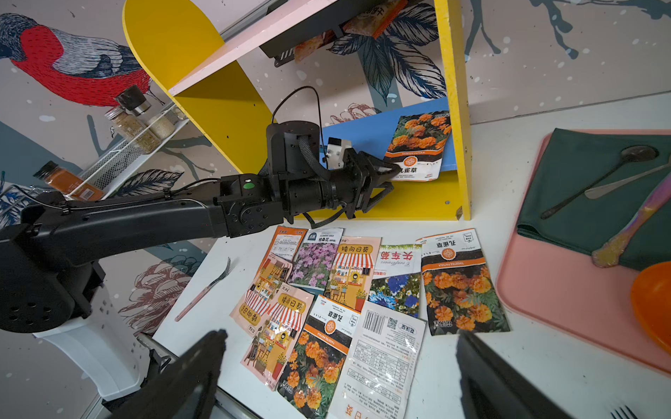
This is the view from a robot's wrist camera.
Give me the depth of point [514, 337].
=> 13.2 inches
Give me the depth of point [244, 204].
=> 11.8 inches
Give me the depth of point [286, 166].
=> 12.4 inches
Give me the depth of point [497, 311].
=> 14.1 inches
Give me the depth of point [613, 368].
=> 11.1 inches
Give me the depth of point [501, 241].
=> 16.4 inches
